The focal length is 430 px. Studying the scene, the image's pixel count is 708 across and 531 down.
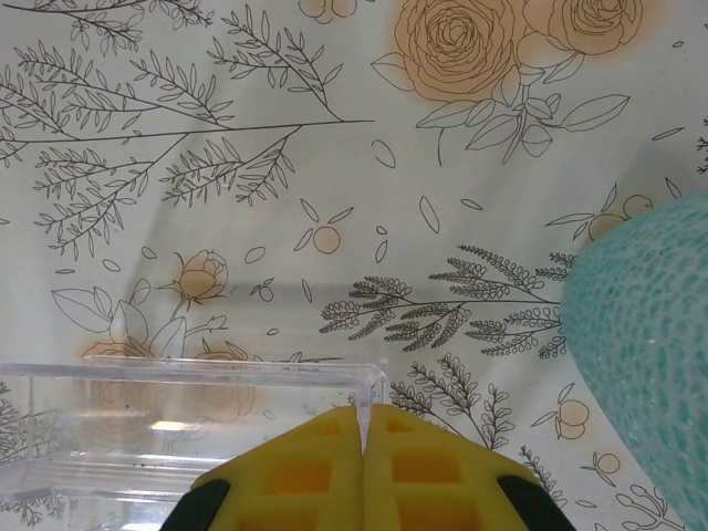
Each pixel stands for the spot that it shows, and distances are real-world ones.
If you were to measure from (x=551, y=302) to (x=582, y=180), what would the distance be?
0.040 meters

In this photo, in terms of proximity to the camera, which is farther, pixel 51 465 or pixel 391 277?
pixel 51 465

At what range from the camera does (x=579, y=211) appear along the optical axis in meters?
0.135

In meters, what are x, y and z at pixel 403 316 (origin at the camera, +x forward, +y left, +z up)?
(0.145, -0.015, -0.017)

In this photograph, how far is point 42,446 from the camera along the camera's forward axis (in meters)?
0.166

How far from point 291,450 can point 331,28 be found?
12.8cm

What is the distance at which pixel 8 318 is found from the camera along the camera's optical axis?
163mm

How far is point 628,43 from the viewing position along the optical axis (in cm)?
12.9

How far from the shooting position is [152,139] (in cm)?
15.0

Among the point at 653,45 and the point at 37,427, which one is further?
the point at 37,427

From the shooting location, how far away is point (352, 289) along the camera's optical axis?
0.146 m

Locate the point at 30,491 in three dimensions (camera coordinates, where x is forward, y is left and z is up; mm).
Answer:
(168, 128, -89)

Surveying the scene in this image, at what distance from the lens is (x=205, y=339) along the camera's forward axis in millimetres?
154

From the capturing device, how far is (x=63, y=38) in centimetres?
15.1

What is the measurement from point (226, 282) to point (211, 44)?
81mm

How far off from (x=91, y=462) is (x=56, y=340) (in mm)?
49

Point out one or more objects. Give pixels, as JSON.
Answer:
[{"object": "clear box", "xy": [166, 420]}, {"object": "teal sponge", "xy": [647, 343]}]

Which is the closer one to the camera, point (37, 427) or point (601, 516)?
point (601, 516)
